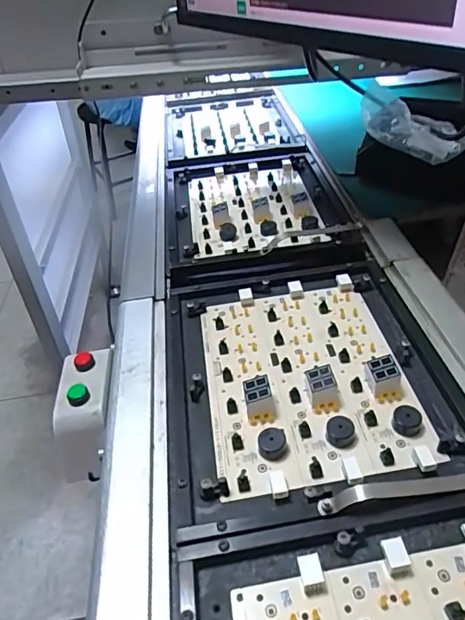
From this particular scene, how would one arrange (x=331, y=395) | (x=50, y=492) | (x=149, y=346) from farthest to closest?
(x=50, y=492)
(x=149, y=346)
(x=331, y=395)

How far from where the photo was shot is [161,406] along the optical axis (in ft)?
1.351

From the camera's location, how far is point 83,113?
1.946m

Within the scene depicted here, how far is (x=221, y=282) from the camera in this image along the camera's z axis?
1.739 ft

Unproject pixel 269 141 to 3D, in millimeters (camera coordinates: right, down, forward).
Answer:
(64, -289, 818)

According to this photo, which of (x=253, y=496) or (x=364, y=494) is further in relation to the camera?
(x=253, y=496)

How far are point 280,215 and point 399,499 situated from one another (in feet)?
1.305

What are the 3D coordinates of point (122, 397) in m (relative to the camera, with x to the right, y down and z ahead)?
(-0.092, 0.073, 0.418)

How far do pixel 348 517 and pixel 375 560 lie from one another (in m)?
0.028

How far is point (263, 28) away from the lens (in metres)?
0.508

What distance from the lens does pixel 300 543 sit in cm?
31.7

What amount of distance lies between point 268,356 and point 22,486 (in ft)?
3.298

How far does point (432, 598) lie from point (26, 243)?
36.15 inches

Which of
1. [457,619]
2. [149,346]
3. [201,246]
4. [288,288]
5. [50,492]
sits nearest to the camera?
[457,619]

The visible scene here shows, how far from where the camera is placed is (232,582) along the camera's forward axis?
1.009ft

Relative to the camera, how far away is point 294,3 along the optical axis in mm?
474

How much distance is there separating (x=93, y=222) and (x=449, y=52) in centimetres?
129.0

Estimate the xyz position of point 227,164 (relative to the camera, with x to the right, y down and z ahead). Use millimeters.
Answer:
(-7, -230, 761)

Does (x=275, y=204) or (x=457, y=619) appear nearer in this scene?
(x=457, y=619)

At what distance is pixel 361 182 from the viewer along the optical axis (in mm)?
665

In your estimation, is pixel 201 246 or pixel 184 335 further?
pixel 201 246

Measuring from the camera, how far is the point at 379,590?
29.5 centimetres

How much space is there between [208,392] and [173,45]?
1.875ft
